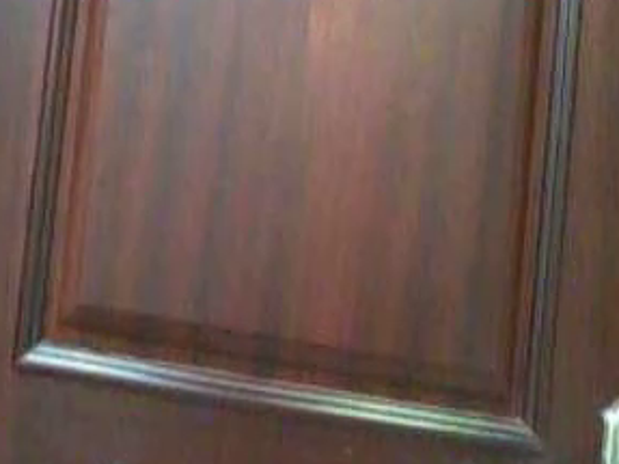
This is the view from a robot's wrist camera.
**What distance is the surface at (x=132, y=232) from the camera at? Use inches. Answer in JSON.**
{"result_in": 21.9}

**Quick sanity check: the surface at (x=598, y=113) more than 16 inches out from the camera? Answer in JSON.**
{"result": true}

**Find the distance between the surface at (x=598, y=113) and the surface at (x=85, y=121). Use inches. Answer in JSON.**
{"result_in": 16.5}

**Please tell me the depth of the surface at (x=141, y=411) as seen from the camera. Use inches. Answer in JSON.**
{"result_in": 21.5}

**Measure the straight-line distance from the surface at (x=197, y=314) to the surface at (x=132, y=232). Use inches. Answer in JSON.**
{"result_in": 2.8}

